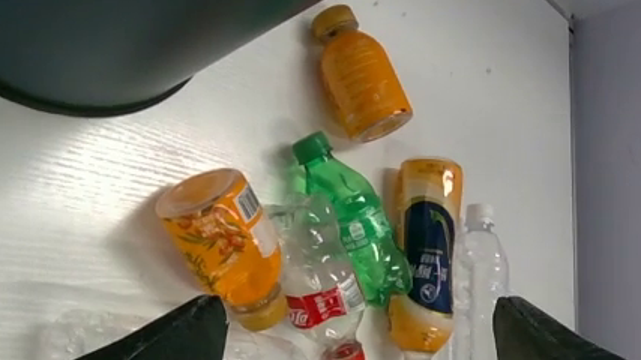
**Before I pick it up, is the small orange bottle at pixel [362, 84] wider than 2 centimetres?**
yes

**Tell me how long the small orange bottle at pixel [362, 84] is, end to end.**
The length of the small orange bottle at pixel [362, 84] is about 12.1 centimetres.

**How long would a straight line from the green bottle at pixel [382, 267] to the small orange bottle at pixel [362, 84] be?**
Measured in 3D, the distance from the green bottle at pixel [382, 267] to the small orange bottle at pixel [362, 84] is 15.7 centimetres.

